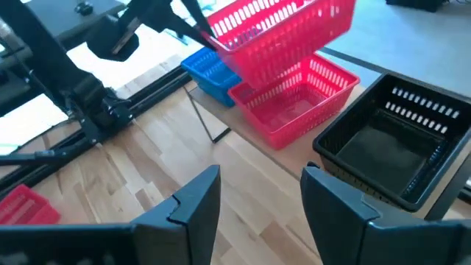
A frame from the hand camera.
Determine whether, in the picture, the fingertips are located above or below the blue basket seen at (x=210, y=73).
Below.
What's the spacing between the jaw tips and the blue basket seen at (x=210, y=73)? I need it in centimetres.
Approx. 35.8 centimetres.
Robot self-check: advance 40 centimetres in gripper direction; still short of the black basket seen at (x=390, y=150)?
Nope.
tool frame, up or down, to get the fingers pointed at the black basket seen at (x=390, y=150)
Down.
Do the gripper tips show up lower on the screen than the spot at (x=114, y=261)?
Nope.
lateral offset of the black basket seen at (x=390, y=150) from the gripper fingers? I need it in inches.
Right 7.2 inches.
